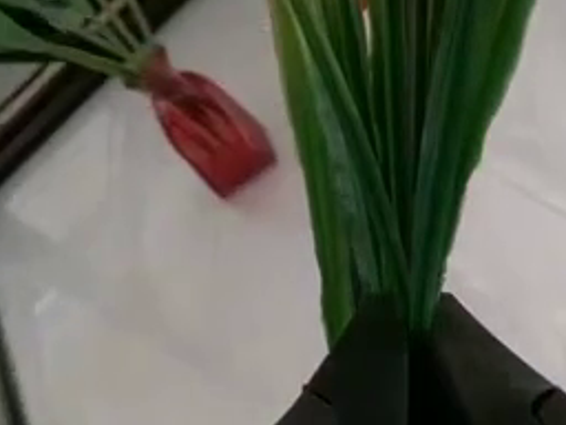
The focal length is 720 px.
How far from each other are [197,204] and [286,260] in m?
0.121

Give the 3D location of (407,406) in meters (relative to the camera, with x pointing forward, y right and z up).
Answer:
(0.071, 0.013, -0.019)

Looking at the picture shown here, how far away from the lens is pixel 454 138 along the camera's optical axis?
9.6 cm

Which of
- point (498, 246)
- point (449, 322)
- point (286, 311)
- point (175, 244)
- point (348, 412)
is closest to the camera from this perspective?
point (348, 412)

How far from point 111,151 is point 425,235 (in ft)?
2.049

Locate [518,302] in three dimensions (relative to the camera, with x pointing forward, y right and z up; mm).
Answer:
(353, 119, -45)

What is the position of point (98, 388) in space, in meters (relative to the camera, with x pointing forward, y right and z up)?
(0.512, -0.127, -0.122)

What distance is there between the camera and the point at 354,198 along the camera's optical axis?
10.3 cm

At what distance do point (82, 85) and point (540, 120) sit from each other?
52.0cm

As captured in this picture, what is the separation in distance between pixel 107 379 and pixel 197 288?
8.9cm

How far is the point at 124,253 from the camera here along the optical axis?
0.587 m

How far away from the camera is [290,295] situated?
17.80 inches

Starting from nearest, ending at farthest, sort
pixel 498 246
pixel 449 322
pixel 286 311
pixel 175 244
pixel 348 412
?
1. pixel 348 412
2. pixel 449 322
3. pixel 498 246
4. pixel 286 311
5. pixel 175 244

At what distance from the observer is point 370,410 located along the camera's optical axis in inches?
2.71

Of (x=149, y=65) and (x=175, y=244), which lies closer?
(x=149, y=65)

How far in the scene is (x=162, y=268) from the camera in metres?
0.546

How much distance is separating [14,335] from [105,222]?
0.388 ft

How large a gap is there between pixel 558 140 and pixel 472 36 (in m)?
0.331

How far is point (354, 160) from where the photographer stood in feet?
0.329

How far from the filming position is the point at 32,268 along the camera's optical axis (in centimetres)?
66.0

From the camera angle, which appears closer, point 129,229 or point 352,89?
point 352,89

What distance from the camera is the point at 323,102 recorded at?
101mm
